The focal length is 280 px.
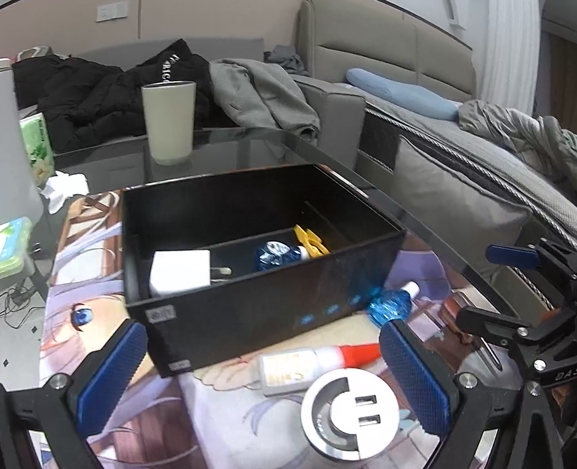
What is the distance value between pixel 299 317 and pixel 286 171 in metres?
0.132

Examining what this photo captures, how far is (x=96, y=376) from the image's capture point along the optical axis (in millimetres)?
60

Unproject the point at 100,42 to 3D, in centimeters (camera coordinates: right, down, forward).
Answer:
(-91.7, -98.8, 91.1)

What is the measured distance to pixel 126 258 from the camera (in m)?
0.131

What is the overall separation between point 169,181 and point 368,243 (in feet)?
0.492

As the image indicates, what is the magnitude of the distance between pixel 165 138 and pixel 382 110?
937 mm

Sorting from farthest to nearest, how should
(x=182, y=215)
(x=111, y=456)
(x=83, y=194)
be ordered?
(x=83, y=194) > (x=182, y=215) > (x=111, y=456)

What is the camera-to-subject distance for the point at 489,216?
0.500 meters

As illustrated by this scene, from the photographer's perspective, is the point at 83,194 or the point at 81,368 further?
the point at 83,194

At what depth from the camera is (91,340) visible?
0.151 meters

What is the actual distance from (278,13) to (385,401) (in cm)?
170.6

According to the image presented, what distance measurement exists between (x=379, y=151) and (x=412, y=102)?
0.420 m

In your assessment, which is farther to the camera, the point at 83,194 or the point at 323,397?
the point at 83,194

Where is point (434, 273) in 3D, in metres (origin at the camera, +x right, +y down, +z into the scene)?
(0.153, 0.040, 0.261)

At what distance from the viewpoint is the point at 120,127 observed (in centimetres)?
69.0

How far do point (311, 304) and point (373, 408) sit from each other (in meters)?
0.075

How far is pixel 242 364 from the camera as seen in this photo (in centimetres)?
16.4

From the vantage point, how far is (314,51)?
4.140ft

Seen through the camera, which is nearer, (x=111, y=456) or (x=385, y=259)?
(x=111, y=456)

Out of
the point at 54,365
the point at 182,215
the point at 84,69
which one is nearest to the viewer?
the point at 54,365

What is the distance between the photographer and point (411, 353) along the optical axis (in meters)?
0.084

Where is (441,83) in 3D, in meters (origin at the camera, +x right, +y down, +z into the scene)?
(1.245, -1.196, 1.735)

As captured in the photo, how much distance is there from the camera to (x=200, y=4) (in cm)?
102.1
